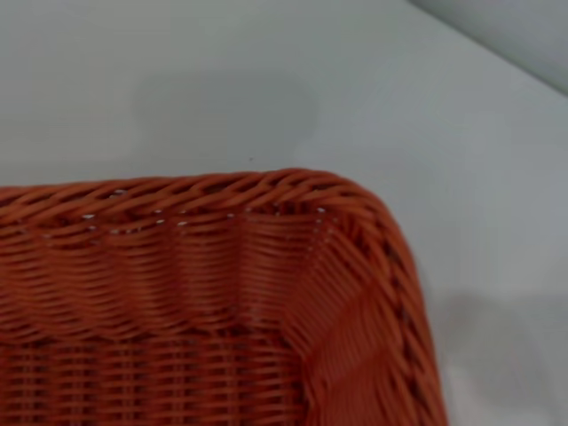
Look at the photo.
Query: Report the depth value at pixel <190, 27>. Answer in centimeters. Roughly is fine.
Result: 32 centimeters
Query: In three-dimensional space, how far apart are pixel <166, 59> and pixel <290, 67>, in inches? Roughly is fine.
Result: 3 inches
